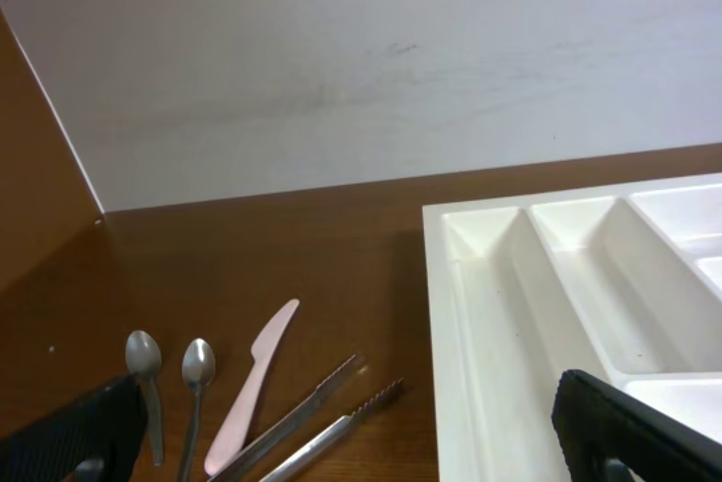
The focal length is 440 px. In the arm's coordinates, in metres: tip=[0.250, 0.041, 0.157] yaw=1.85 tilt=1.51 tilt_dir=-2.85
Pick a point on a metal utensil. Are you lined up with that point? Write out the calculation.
Metal utensil: pixel (346, 422)
Where the gripper would land if lowered vertically: below the picture
Error right in the picture ≈ -0.032 m
Error up in the picture ≈ 0.120 m
Picture right, in the arm's axes = (cos(yaw), sin(yaw)) = (cos(1.85), sin(1.85)) = (-0.276, 0.961)
Picture up, in the arm's axes = (-sin(yaw), cos(yaw)) = (-0.961, -0.276)
Move = error right × picture right + error up × picture up = -0.032 × (-0.276, 0.961) + 0.120 × (-0.961, -0.276) = (-0.106, -0.064) m
New position = tip + move = (0.250, 0.041) + (-0.106, -0.064) = (0.144, -0.023) m
Distance to move = √((-0.106)² + (-0.064)²) = 0.124 m
Lined up (within 0.02 m)? 0.124 ≥ 0.02, so no
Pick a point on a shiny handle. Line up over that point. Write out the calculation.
Shiny handle: pixel (157, 419)
Where the gripper would land if lowered vertically: below the picture
Error right in the picture ≈ -0.175 m
Error up in the picture ≈ 0.143 m
Picture right, in the arm's axes = (cos(yaw), sin(yaw)) = (cos(1.85), sin(1.85)) = (-0.276, 0.961)
Picture up, in the arm's axes = (-sin(yaw), cos(yaw)) = (-0.961, -0.276)
Move = error right × picture right + error up × picture up = -0.175 × (-0.276, 0.961) + 0.143 × (-0.961, -0.276) = (-0.089, -0.208) m
New position = tip + move = (0.250, 0.041) + (-0.089, -0.208) = (0.161, -0.167) m
Distance to move = √((-0.089)² + (-0.208)²) = 0.226 m
Lined up before the move (within 0.02 m)? 0.226 ≥ 0.02, so no
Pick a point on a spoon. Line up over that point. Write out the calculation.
Spoon: pixel (142, 348)
Where the gripper would land if lowered vertically: below the picture
Error right in the picture ≈ -0.206 m
Error up in the picture ≈ 0.203 m
Picture right, in the arm's axes = (cos(yaw), sin(yaw)) = (cos(1.85), sin(1.85)) = (-0.276, 0.961)
Picture up, in the arm's axes = (-sin(yaw), cos(yaw)) = (-0.961, -0.276)
Move = error right × picture right + error up × picture up = -0.206 × (-0.276, 0.961) + 0.203 × (-0.961, -0.276) = (-0.138, -0.254) m
New position = tip + move = (0.250, 0.041) + (-0.138, -0.254) = (0.112, -0.213) m
Distance to move = √((-0.138)² + (-0.254)²) = 0.289 m
Lined up before the move (within 0.02 m)? 0.289 ≥ 0.02, so no
